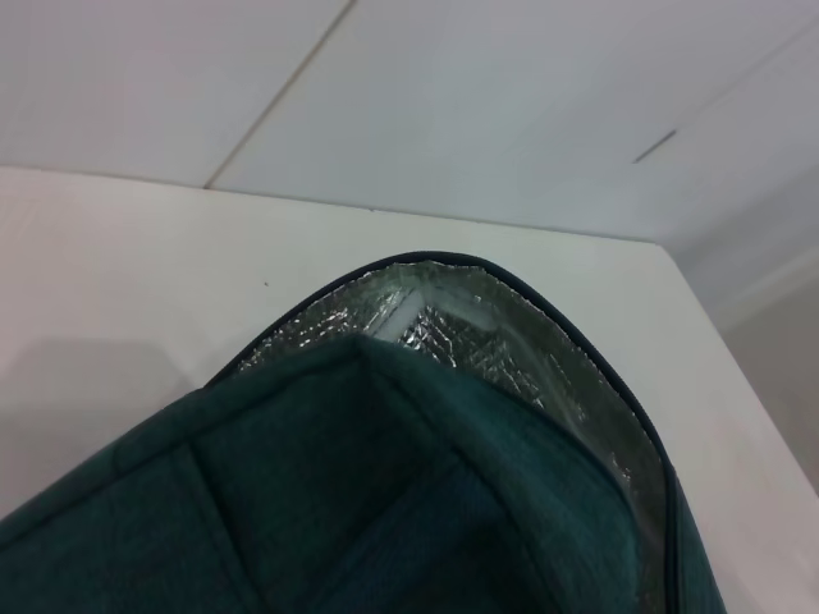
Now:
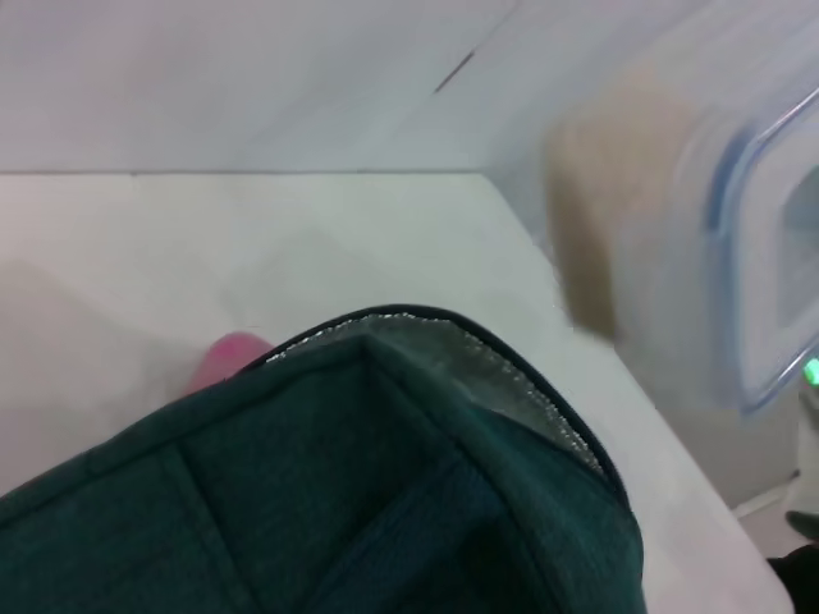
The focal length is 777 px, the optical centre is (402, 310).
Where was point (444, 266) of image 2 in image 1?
[620, 325]
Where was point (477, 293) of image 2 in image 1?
[650, 355]
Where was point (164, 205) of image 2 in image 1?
[391, 237]
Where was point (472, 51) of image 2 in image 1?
[677, 128]
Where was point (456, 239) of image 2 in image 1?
[633, 302]
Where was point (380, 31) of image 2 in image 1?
[600, 104]
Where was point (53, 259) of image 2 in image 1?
[308, 270]
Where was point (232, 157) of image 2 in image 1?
[448, 203]
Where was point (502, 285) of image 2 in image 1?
[674, 352]
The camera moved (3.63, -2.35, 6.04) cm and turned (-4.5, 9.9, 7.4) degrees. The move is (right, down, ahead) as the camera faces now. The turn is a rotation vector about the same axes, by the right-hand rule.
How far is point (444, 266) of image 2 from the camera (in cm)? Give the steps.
Match in image 1: (620, 325)
Lens distortion: small
With the camera's turn undone = (620, 325) rotated by (4.5, -9.9, -7.4) degrees = (477, 246)
Parallax in x = 477 - 444 = 33 px
Pixels from centre = 477 - 402 = 75 px
Depth = (focal length * move right - pixels from centre * move ahead) / parallax = (777 * 3.63 - 75 * 6.04) / 33 = (2820.51 - 453) / 33 = 2367.51 / 33 = 71.7 cm
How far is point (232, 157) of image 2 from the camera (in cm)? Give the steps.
Match in image 1: (448, 203)
Lens distortion: small
With the camera's turn undone = (448, 203) rotated by (4.5, -9.9, -7.4) degrees = (295, 143)
Parallax in x = 295 - 232 = 63 px
Pixels from centre = 295 - 402 = -107 px
Depth = (focal length * move right - pixels from centre * move ahead) / parallax = (777 * 3.63 - (-107) * 6.04) / 63 = (2820.51 - (-646.28)) / 63 = 3466.79 / 63 = 55.0 cm
